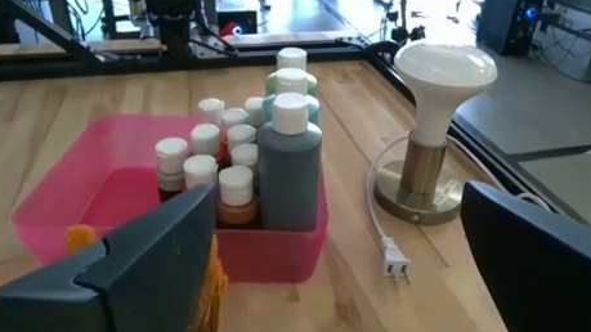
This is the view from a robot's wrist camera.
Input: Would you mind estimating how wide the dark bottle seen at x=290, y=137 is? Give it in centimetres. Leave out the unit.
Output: 4.7
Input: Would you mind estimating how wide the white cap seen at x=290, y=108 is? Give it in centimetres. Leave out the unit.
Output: 2.5
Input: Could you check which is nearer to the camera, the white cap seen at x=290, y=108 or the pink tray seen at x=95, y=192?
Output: white cap
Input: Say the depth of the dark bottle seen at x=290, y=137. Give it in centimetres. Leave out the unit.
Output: 30.8
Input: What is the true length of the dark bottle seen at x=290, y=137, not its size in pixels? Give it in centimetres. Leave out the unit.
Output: 11.0
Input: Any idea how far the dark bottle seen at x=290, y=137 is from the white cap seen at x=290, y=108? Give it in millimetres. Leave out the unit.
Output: 23
